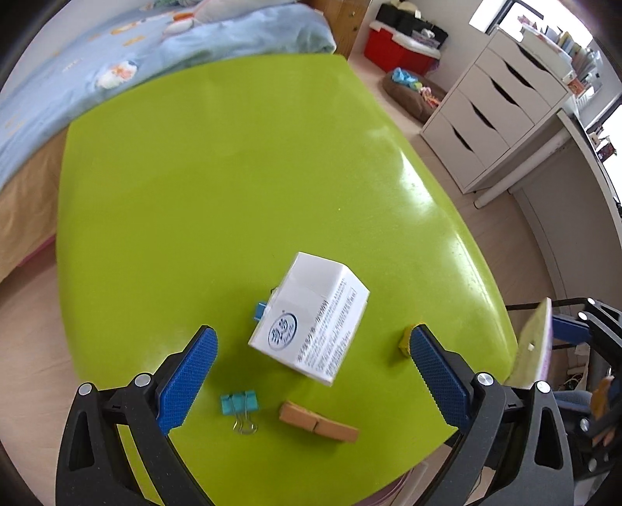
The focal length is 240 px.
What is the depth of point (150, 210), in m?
0.171
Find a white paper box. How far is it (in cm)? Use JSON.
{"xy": [311, 338], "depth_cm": 11.9}
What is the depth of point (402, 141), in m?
0.277
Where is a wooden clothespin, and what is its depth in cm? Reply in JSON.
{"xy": [317, 422], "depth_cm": 13.9}
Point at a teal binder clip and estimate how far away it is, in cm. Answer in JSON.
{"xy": [239, 405], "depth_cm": 13.6}
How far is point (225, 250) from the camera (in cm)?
17.6
